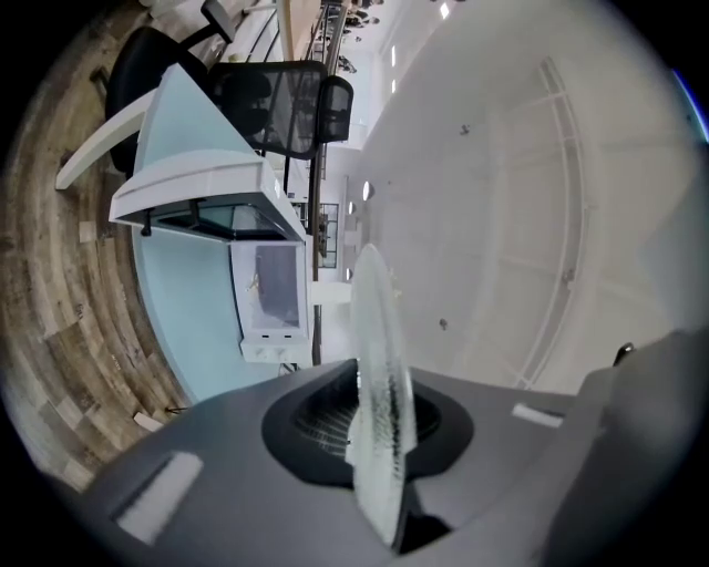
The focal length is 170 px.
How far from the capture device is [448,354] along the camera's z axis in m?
3.04

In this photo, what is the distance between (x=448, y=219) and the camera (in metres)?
2.92

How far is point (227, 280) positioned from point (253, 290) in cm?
8.6

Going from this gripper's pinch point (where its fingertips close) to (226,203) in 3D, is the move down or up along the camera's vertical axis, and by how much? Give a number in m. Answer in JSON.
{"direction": "up", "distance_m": 0.135}

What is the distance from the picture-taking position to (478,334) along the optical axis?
2.41 metres

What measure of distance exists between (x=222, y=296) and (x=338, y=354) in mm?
4448

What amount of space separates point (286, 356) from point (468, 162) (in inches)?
140.68

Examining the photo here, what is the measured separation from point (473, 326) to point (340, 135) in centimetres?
317.0

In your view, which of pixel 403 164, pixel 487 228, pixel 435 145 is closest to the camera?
pixel 487 228

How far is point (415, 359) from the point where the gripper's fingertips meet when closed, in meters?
4.41

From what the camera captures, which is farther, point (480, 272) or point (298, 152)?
point (480, 272)

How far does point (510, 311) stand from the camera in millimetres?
1888

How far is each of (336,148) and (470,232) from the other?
470.4 cm

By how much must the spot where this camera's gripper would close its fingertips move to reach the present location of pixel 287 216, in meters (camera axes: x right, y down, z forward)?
(-0.110, -0.149, 0.114)

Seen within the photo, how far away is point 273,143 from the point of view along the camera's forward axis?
0.58 metres

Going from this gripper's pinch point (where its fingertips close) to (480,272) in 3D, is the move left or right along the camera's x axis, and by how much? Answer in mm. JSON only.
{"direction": "right", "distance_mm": 2033}

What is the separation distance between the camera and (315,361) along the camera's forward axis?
141.6cm

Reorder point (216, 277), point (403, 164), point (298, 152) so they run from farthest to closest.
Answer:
point (403, 164) → point (298, 152) → point (216, 277)

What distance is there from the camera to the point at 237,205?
15.0 cm

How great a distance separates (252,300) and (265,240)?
0.21 meters

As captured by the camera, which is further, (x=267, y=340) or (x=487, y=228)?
(x=487, y=228)

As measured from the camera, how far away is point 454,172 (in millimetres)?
2499

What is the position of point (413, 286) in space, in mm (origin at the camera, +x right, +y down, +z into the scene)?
(1441, 117, 4152)

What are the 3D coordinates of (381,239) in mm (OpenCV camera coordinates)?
(782, -1369, 5295)

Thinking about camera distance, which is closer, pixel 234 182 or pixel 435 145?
pixel 234 182

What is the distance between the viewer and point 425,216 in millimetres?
3434

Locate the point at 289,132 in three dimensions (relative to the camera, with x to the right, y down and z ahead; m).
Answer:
(-0.317, -0.700, 0.591)
